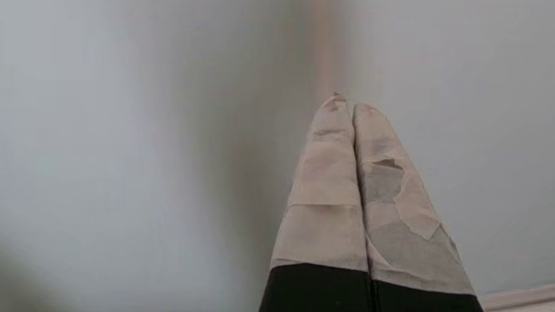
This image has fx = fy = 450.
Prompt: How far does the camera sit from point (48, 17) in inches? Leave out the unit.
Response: 13.9

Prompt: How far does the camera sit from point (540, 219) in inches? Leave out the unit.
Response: 22.7

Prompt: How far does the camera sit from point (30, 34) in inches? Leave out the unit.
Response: 14.3

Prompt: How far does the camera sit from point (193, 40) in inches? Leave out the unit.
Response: 14.7

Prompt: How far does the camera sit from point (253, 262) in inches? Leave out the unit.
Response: 23.5

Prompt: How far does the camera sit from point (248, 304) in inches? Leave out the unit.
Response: 26.3

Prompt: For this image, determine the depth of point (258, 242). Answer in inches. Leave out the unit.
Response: 22.4

